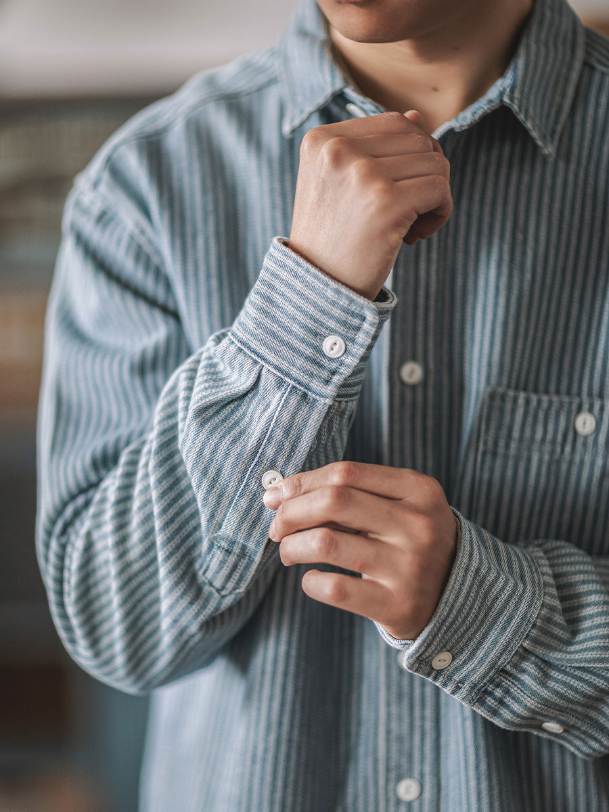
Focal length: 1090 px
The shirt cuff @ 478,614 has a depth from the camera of 592 mm.
